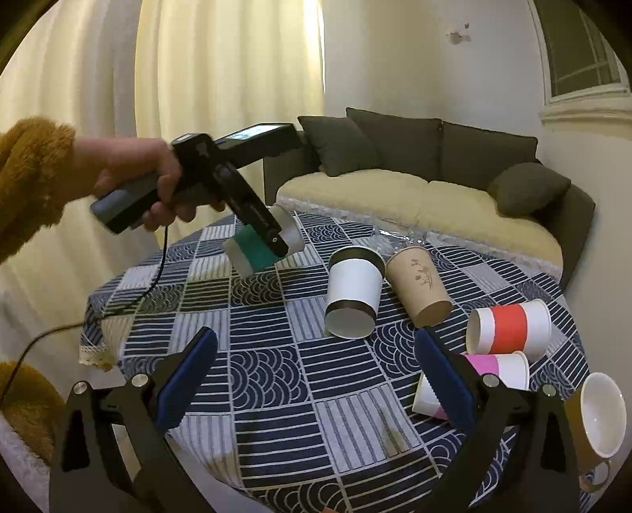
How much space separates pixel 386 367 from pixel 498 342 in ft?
0.41

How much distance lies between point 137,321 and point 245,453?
9.46 inches

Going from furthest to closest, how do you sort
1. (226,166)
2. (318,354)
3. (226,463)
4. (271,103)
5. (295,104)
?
(295,104)
(271,103)
(318,354)
(226,166)
(226,463)

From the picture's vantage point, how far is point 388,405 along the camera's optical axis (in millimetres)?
187

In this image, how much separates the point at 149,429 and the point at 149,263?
0.47m

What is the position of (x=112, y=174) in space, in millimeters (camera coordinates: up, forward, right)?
(76, 156, -186)

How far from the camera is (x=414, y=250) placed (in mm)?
301

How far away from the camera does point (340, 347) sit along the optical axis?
0.25 meters

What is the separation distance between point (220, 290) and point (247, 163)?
201 millimetres

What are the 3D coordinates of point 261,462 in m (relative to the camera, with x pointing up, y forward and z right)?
(-0.164, 0.140, -0.043)

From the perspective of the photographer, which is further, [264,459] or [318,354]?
[318,354]

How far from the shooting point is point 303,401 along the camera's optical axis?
196mm

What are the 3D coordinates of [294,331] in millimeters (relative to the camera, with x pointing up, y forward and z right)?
(-88, 277, -25)

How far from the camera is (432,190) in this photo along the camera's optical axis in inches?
37.31

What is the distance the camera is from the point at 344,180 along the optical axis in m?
0.97

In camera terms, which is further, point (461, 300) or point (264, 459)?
point (461, 300)

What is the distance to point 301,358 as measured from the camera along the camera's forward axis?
0.24 m

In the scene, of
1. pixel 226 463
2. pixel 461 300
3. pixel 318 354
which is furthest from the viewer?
pixel 461 300

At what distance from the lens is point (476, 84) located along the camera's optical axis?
87.6cm

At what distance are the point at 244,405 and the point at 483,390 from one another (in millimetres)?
200

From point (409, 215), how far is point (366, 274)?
23.82 inches

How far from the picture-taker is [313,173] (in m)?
1.08

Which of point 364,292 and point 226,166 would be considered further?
point 364,292
